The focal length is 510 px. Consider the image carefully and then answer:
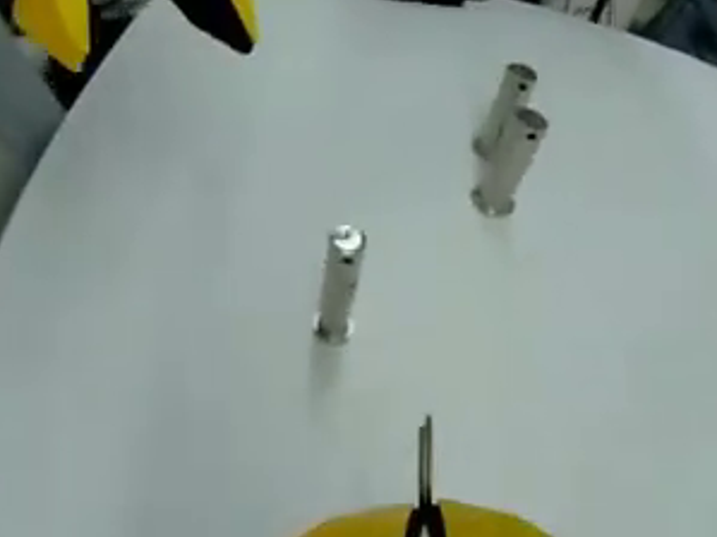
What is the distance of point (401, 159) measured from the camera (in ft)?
1.000

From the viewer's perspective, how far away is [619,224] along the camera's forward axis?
30.2 cm

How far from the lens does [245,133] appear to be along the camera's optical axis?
0.990 feet

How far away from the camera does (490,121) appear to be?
30.2 centimetres

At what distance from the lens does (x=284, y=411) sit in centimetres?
20.4

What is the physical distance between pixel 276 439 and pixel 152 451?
2.06 inches

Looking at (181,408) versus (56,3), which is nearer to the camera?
(56,3)

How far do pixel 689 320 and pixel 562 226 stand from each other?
10.0 cm

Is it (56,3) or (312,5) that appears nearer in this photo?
(56,3)

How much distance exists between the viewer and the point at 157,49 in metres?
0.352

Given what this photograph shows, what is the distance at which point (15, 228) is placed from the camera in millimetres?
238

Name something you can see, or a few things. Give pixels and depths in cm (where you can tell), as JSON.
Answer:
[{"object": "lone post", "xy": [339, 279], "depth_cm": 19.0}, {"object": "cotter pin", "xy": [428, 461]}]

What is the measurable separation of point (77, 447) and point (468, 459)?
16.6 cm

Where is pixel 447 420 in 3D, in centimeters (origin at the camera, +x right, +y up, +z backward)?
(3.8, -6.6, -21.1)

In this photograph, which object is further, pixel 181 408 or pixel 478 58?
pixel 478 58

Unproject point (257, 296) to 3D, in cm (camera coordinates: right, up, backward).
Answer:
(-4.7, -1.3, -23.5)

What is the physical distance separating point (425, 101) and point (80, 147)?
23.5 centimetres

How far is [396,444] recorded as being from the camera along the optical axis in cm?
20.2
